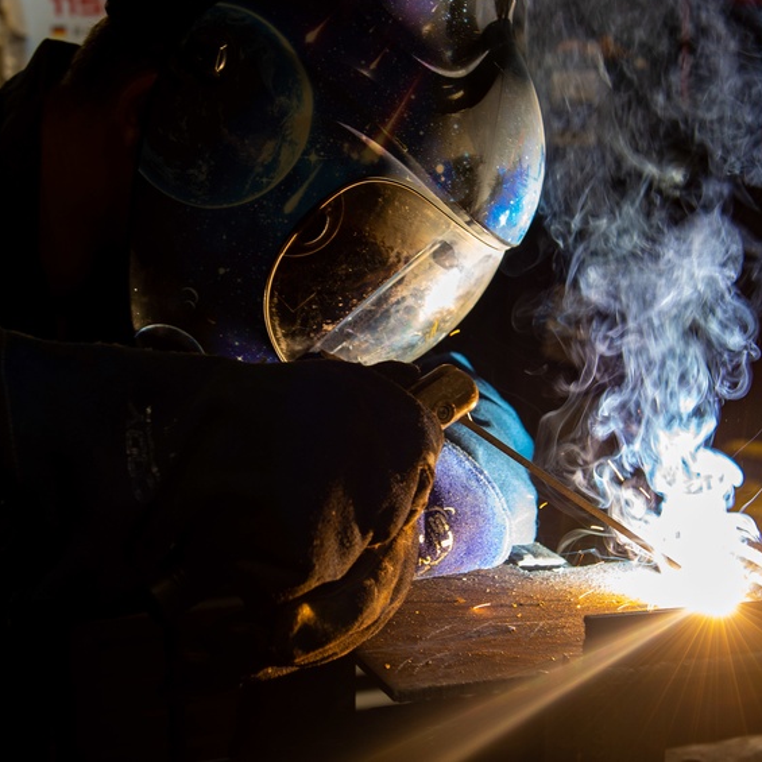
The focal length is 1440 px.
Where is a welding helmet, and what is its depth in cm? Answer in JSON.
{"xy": [332, 173], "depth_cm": 92.1}
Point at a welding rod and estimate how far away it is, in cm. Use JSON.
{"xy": [568, 492], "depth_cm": 95.3}
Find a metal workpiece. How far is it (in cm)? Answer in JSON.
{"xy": [587, 623], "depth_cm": 81.3}
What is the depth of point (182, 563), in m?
0.739
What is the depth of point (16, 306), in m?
1.036
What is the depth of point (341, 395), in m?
0.763
